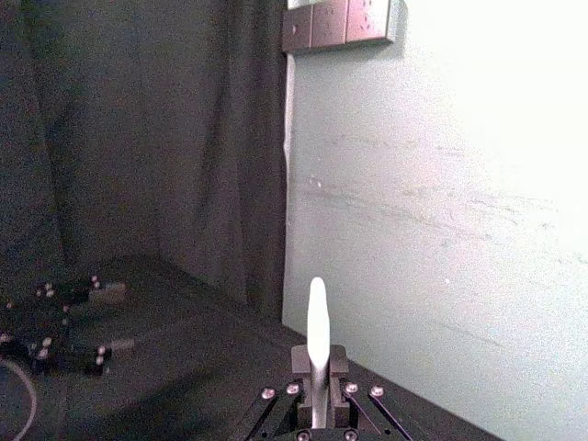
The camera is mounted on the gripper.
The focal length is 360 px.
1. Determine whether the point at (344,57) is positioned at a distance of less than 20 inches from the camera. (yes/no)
no
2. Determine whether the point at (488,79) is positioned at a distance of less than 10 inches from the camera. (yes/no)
no
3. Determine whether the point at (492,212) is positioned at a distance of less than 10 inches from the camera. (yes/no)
no
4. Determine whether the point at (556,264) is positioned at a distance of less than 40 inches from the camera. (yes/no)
yes
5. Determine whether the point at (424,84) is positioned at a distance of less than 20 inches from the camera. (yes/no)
no
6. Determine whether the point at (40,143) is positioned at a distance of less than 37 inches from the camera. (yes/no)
yes
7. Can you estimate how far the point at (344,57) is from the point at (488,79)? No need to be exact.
~12 inches
